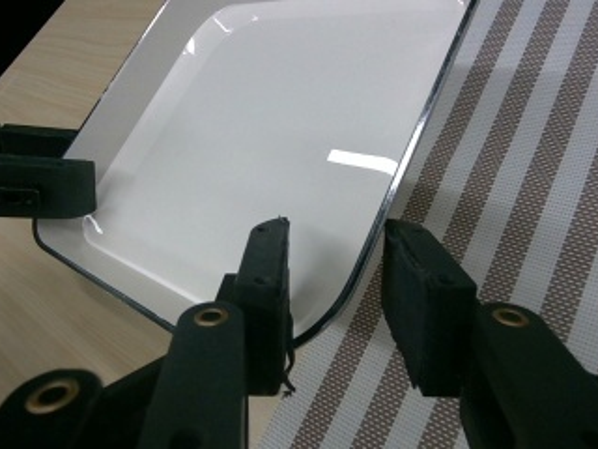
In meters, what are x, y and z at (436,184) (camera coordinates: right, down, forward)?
(0.067, -0.020, 0.198)

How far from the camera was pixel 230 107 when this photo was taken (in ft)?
0.55

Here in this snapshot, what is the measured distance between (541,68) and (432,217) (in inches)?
3.87

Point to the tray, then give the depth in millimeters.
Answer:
[249, 139], 154 millimeters

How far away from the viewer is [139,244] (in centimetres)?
16.0

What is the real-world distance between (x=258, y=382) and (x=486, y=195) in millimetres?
151

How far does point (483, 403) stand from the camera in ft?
0.21

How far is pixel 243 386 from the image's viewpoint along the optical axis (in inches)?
2.12

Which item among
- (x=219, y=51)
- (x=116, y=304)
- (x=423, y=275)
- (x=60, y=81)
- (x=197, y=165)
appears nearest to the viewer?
(x=423, y=275)

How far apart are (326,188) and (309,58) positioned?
2.78 inches

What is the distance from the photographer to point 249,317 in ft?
0.23

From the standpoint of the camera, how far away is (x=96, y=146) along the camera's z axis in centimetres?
18.0

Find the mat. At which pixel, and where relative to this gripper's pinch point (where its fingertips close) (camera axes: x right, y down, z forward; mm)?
(505, 186), offset (85, -24, 72)

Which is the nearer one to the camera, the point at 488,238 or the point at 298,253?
the point at 298,253

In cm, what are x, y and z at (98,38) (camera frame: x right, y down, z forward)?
(-20.9, -19.3, 42.0)

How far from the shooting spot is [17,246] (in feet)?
1.03

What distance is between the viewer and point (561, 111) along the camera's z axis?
19.0cm

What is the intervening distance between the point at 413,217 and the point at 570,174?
6.9 cm

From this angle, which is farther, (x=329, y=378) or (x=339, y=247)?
(x=329, y=378)
